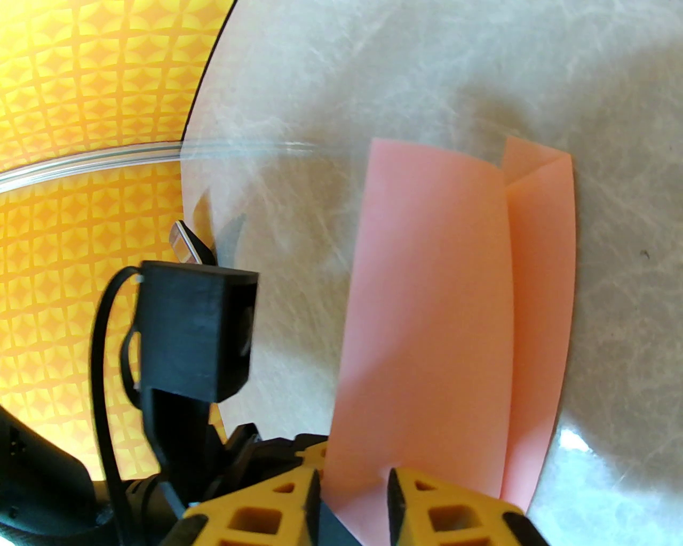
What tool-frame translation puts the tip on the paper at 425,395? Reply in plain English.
Move the gripper 1.7 cm to the right, 2.2 cm up and 0.8 cm forward.
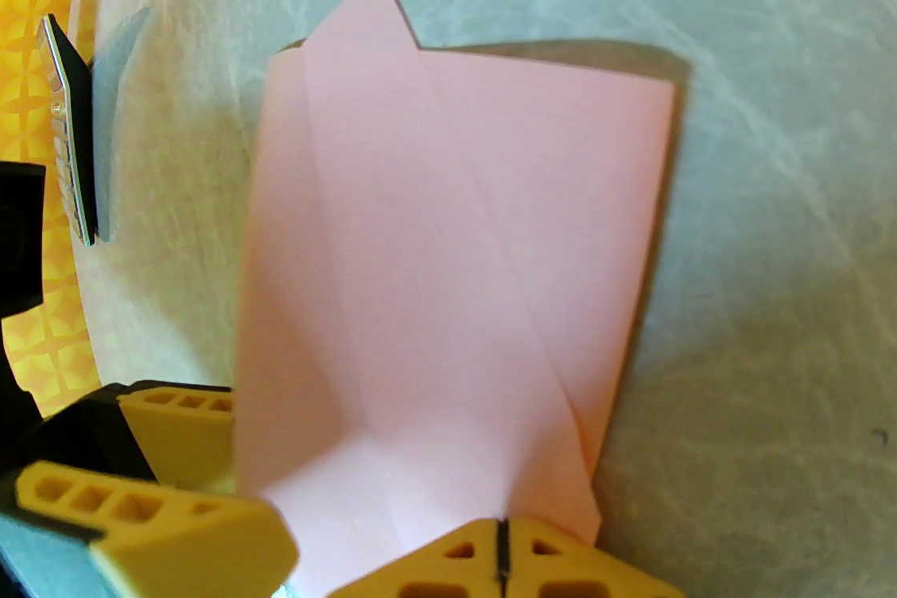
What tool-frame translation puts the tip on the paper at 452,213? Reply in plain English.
Move the gripper 0.9 cm to the left, 5.3 cm up and 1.9 cm forward.
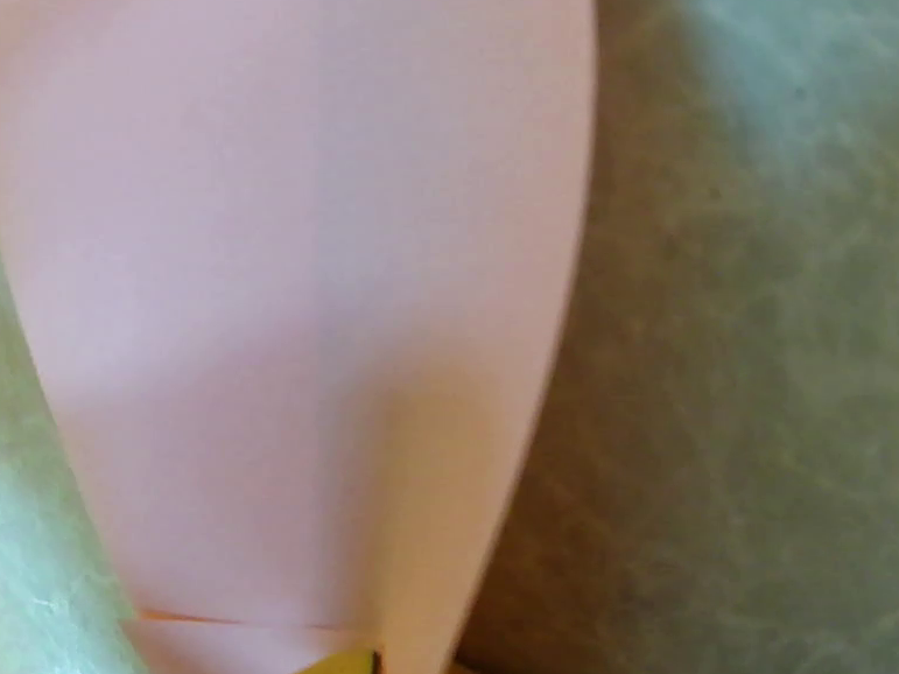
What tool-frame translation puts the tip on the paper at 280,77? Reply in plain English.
Move the gripper 1.1 cm to the left, 6.7 cm up and 2.0 cm forward.
